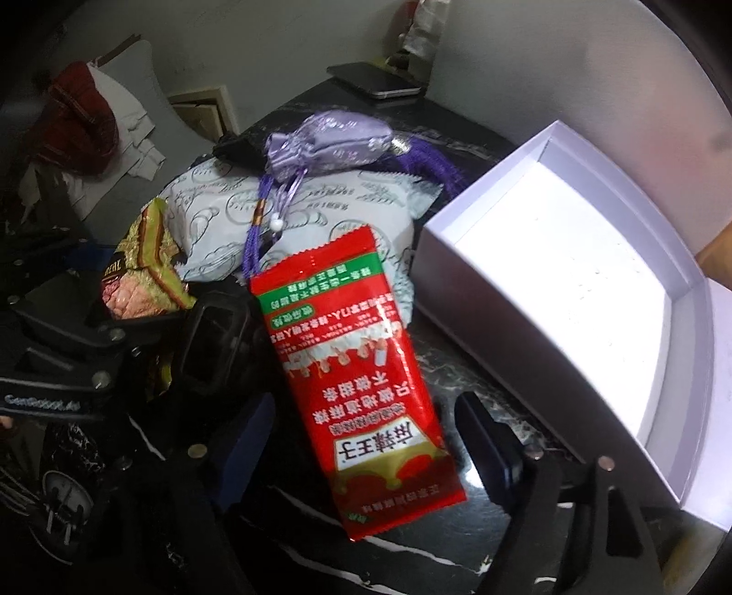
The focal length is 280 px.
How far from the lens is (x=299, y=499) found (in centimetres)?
11.8

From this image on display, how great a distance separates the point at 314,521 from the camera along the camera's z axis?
0.11 m

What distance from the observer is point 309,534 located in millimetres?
110

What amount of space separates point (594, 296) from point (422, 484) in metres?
0.18

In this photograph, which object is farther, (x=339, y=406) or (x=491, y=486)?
(x=339, y=406)

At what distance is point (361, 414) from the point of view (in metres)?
0.11

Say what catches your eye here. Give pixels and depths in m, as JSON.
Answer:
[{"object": "open white cardboard box", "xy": [573, 293], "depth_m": 0.159}, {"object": "red snack sachet", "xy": [356, 366], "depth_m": 0.110}]

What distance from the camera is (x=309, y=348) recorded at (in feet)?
0.37

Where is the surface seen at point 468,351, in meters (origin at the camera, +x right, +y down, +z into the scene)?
(0.057, 0.023, 0.146)

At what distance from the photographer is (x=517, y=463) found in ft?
0.21

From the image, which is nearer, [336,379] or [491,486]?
[491,486]

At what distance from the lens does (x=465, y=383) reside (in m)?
0.14

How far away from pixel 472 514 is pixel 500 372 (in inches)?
3.14

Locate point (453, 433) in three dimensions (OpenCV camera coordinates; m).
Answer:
(0.045, 0.063, 0.129)

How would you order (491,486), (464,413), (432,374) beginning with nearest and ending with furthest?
(491,486)
(464,413)
(432,374)

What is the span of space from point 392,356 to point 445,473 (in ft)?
0.18

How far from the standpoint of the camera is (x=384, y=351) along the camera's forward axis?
11.0cm

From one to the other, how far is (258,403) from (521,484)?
9.2 centimetres
